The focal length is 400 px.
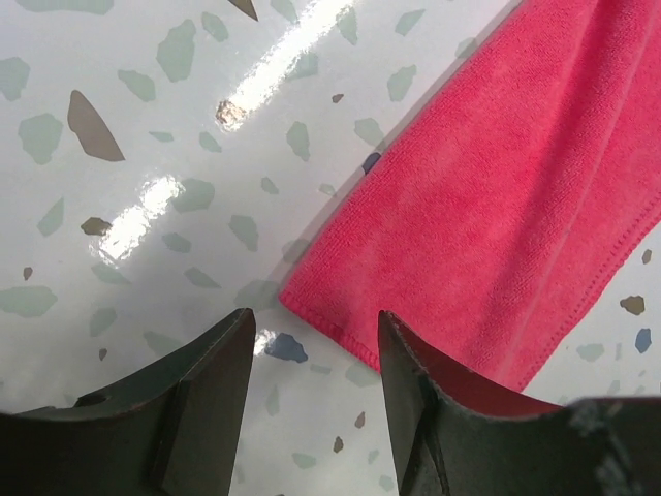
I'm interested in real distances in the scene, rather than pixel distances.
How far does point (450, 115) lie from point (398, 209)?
47 millimetres

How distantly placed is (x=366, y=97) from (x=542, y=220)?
0.10 metres

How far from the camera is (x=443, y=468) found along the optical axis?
0.211 feet

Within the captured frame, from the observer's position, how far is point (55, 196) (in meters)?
0.15

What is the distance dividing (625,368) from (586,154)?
0.14 meters

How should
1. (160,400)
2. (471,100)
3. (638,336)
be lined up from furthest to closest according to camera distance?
1. (638,336)
2. (471,100)
3. (160,400)

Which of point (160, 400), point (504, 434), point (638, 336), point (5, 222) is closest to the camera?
point (504, 434)

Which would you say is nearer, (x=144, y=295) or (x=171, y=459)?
(x=171, y=459)

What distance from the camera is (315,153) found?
16.9 centimetres

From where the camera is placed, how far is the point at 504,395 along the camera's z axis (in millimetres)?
75

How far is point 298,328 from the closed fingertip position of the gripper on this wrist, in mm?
37

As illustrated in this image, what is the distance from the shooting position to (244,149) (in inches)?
6.37

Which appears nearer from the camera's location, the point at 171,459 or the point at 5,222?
the point at 171,459

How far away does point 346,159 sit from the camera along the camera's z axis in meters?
0.17

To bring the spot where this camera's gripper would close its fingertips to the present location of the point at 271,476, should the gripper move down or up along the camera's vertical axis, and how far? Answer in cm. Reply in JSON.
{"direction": "down", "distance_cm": 8.5}

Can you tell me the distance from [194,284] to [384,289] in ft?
0.27

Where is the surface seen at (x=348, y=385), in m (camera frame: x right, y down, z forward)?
(0.006, 0.065, 0.195)

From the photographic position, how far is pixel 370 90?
169 millimetres

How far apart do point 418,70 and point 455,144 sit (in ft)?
0.12

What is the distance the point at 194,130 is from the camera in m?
0.16

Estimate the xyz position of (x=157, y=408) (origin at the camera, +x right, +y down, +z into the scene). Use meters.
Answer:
(-0.030, 0.026, 0.067)

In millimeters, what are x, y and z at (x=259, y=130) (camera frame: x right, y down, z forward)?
(-31, -49, 162)

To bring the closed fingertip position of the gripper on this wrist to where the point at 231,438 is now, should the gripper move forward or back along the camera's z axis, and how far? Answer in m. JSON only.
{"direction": "back", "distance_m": 0.034}

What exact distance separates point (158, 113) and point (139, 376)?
10.7cm

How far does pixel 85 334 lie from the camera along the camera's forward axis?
0.16 meters

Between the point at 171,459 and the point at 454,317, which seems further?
the point at 454,317

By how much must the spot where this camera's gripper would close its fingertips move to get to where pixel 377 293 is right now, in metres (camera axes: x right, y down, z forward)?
(0.027, -0.005, 0.036)
